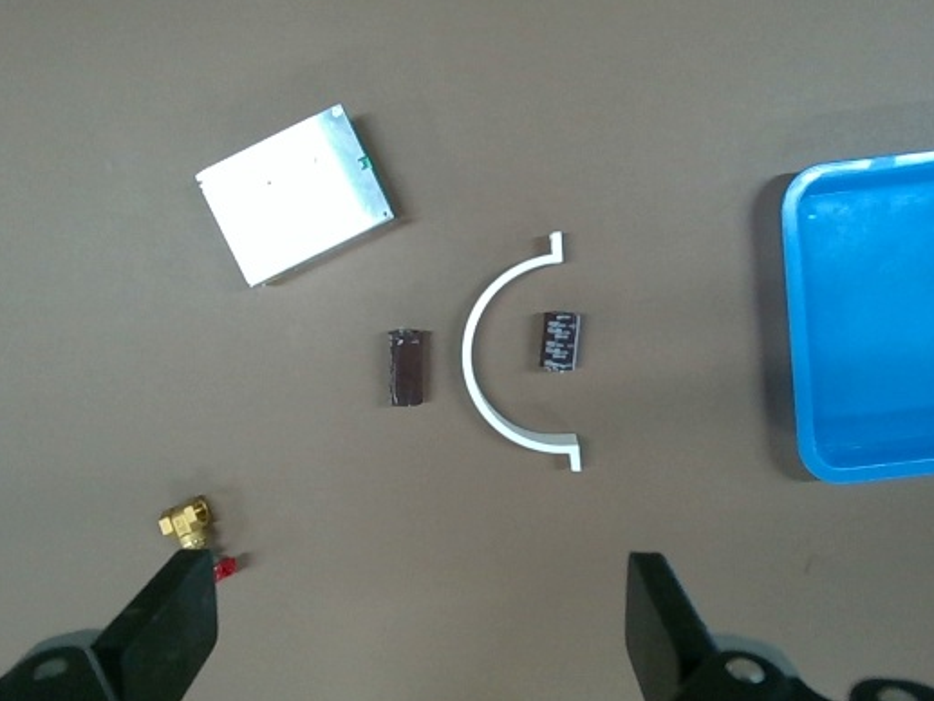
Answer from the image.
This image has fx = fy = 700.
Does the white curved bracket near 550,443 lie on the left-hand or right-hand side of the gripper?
right
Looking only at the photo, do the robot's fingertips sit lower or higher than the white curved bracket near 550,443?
lower
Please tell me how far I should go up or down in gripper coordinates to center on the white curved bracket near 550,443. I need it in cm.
down 7.3
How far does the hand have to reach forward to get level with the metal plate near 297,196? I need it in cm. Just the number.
40.2
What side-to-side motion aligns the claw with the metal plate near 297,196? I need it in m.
left 0.123
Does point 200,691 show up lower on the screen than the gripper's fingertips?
yes
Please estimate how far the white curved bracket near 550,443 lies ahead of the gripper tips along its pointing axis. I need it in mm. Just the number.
417
